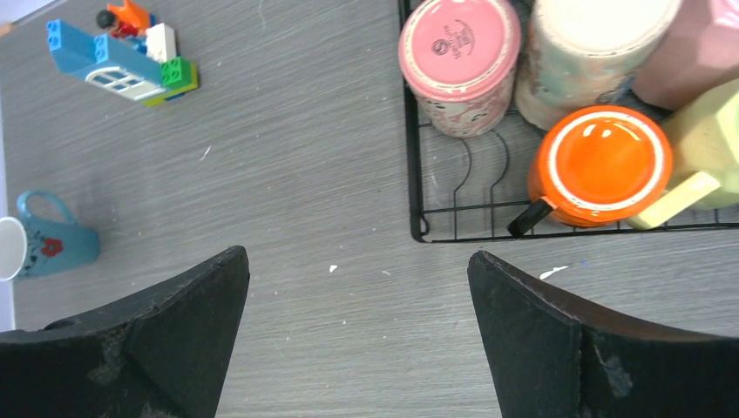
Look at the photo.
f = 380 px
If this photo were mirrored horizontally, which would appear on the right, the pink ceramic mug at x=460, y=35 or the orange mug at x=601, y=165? the pink ceramic mug
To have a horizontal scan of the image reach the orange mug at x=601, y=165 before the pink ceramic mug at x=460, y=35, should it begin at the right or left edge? right
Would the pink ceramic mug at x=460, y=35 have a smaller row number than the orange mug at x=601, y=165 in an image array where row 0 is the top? yes
